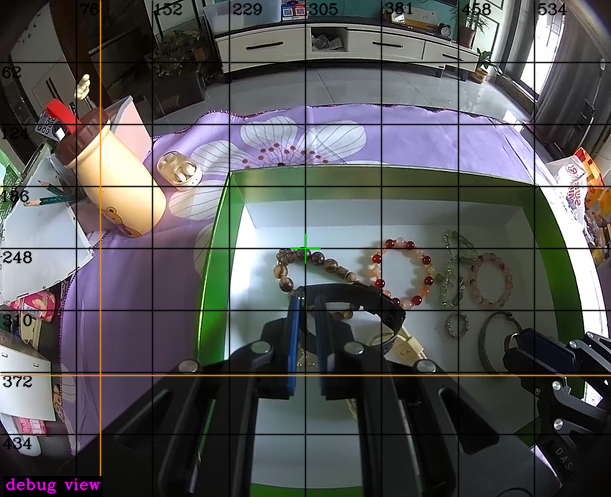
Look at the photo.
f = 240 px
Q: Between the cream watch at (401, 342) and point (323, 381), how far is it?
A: 9.5 cm
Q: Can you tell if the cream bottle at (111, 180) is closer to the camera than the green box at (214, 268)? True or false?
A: false
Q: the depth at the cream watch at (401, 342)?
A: 13.9 cm
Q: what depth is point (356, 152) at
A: 25.4 cm
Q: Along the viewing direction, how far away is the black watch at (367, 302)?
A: 15.2 cm
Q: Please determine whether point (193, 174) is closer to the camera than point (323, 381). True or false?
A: false
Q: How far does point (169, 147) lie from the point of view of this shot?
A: 27.5 cm
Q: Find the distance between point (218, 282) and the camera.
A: 12.5 cm
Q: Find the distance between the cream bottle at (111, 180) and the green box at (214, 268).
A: 14.8 cm
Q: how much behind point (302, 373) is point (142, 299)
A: 3.1 cm
